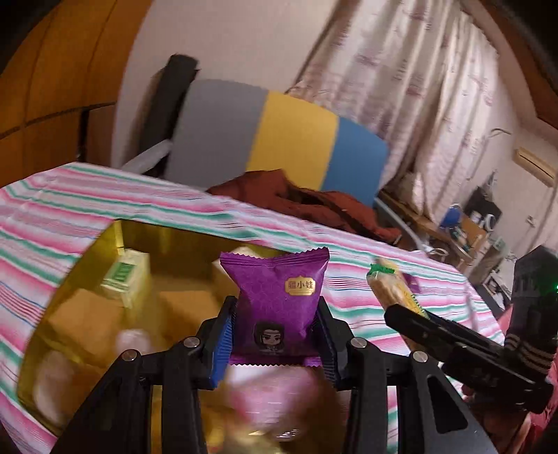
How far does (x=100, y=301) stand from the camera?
0.16 meters

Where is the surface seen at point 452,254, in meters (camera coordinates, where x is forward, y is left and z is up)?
(1.602, -1.784, -0.099)

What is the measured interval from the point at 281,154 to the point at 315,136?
0.19 m

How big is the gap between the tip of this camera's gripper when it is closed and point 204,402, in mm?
126

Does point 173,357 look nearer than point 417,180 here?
Yes

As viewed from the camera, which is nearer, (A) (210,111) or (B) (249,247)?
(B) (249,247)

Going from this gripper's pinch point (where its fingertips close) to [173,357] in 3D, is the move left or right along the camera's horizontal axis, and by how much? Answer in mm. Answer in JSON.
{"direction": "left", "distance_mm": 36}

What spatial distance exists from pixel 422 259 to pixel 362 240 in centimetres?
30.7

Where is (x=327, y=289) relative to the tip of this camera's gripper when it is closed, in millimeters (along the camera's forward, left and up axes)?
(212, -89, -40)

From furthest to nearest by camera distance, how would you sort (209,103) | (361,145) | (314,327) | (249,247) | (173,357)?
1. (361,145)
2. (209,103)
3. (249,247)
4. (314,327)
5. (173,357)

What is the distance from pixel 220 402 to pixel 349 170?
3.660 ft

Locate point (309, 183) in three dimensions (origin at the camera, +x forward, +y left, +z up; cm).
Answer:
(101.4, -17.5, 29.7)

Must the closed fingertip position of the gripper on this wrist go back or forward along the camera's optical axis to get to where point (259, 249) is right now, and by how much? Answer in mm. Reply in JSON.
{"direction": "forward", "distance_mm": 158}

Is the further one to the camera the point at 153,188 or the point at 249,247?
the point at 153,188

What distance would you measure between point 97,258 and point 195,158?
31.05 inches

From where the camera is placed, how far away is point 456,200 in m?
1.55

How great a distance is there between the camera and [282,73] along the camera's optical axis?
91.0cm

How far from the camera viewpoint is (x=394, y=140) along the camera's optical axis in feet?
3.55

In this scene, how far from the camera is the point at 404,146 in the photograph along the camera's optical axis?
1.10 meters

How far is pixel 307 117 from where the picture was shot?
2.910ft

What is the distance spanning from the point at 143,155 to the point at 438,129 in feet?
5.57

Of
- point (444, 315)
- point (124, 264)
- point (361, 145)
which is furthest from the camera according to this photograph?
point (361, 145)

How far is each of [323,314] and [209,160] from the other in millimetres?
940

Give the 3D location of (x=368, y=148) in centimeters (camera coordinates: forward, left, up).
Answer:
(101.0, -51.9, 52.5)

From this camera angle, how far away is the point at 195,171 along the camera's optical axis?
89.3 cm

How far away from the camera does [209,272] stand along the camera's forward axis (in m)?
0.29

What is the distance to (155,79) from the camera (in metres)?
0.80
